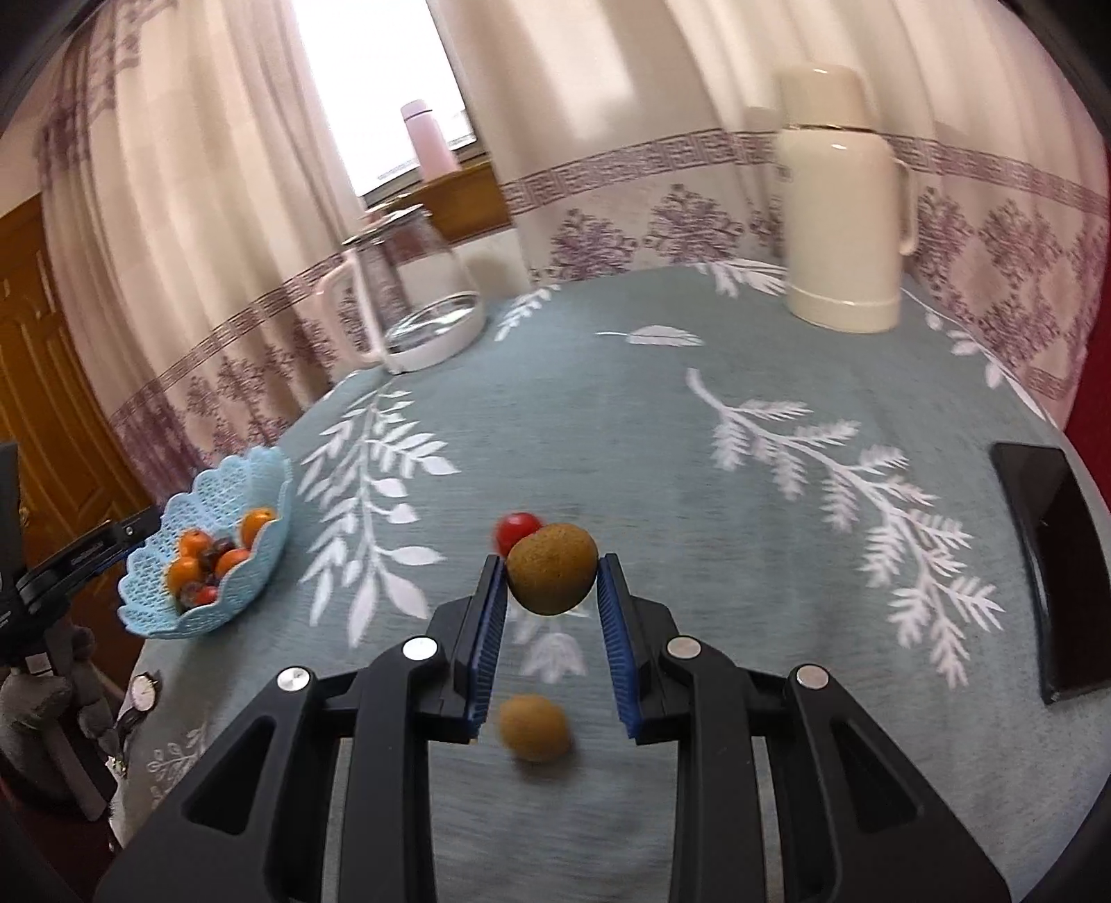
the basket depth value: 266 millimetres.
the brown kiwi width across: 28 millimetres.
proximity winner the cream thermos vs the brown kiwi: The brown kiwi.
